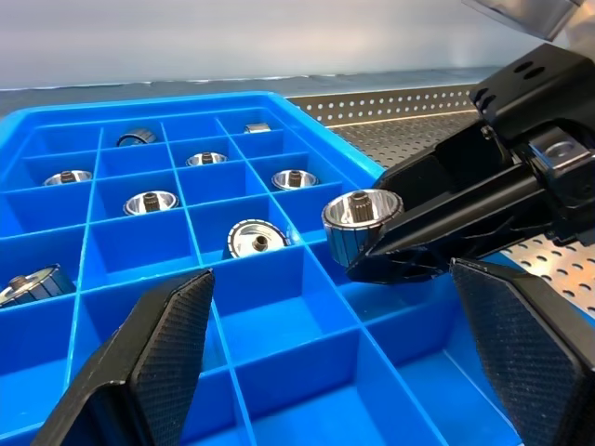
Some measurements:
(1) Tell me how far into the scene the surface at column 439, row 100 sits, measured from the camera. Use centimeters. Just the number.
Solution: 55
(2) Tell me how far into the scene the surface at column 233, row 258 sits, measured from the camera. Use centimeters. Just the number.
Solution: 18
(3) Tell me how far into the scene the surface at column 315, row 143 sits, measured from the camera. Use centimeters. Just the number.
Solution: 28
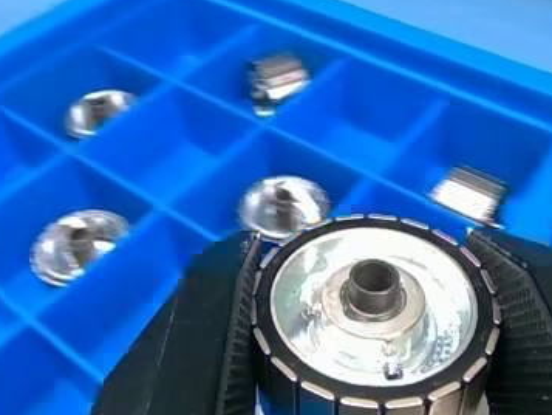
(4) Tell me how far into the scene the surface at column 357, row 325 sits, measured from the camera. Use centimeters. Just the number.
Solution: 8
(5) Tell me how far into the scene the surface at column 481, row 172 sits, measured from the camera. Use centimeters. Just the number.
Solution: 25
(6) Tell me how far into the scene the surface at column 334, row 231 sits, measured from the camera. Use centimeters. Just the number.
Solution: 10
